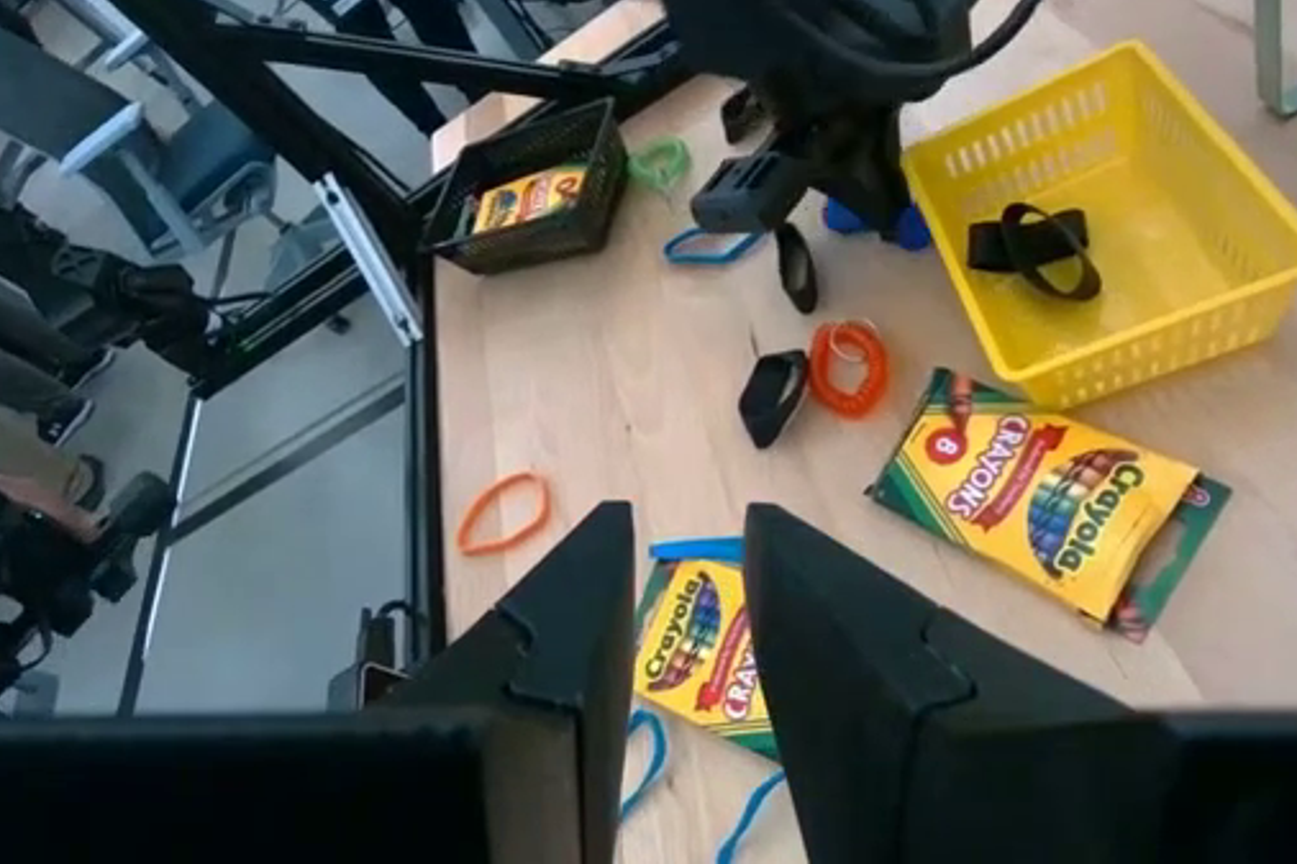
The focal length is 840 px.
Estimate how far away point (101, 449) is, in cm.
302.4
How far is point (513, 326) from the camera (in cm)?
61.2
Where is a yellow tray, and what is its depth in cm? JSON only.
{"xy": [1103, 144], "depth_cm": 40.6}
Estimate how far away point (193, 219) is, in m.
2.241
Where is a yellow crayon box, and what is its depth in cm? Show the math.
Pixel: (1052, 496)
Endpoints: (912, 418), (1144, 544)
Size in pixels = √((1144 − 912)² + (544 − 418)²) = 264 px
Real size ≈ 10.3 cm
Distance = focal length × real size / size in pixels = 840 × 10.3 / 264 = 32.8 cm
